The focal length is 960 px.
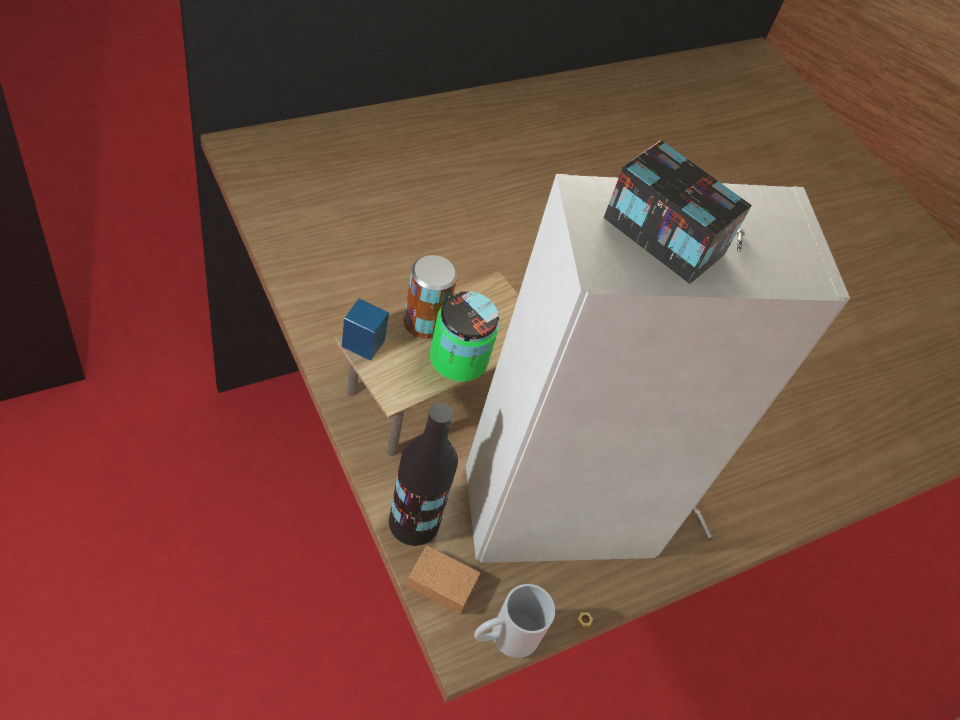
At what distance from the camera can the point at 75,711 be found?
6.573 ft

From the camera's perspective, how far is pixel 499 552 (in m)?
1.374

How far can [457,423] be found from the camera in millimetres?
1533

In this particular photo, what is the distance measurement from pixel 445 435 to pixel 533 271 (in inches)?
9.80

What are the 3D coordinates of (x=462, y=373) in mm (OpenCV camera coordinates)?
(-25, 19, 1380)

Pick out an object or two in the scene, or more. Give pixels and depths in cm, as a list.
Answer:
- block [364, 329]: 134.7 cm
- box [675, 211]: 90.0 cm

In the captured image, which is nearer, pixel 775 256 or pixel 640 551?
pixel 775 256

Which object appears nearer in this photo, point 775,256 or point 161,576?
point 775,256

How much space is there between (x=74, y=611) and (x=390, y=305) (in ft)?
3.599

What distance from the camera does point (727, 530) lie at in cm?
149.9

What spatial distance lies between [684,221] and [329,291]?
2.869 feet

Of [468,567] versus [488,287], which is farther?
[488,287]

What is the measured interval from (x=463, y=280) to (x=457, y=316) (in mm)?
392

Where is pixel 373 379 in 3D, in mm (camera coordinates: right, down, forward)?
(-154, 28, 1379)

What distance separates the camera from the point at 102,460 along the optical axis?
234.7cm

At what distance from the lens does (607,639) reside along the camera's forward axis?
2.292 metres

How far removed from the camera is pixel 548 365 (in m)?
1.019

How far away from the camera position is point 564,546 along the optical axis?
138.0 cm
